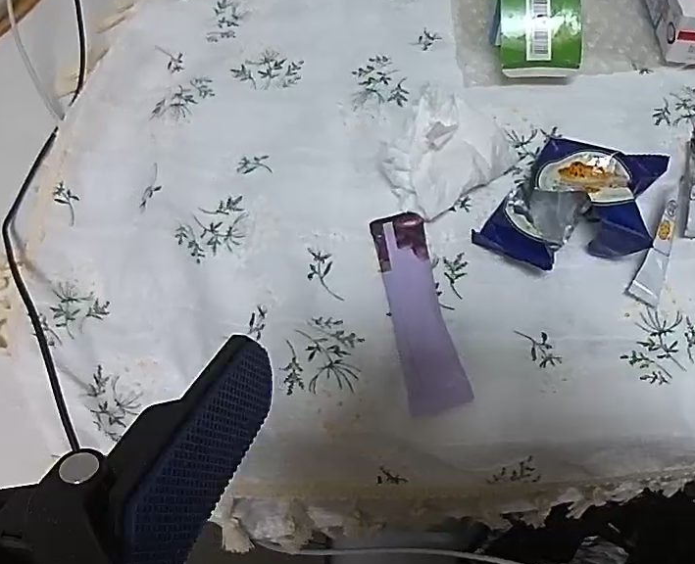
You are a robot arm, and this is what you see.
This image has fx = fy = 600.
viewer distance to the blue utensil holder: no blue utensil holder visible
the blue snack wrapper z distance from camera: 27 centimeters
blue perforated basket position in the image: blue perforated basket not visible
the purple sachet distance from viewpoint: 28 centimeters
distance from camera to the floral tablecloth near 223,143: 34 centimeters
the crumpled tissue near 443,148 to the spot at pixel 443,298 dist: 8 centimeters
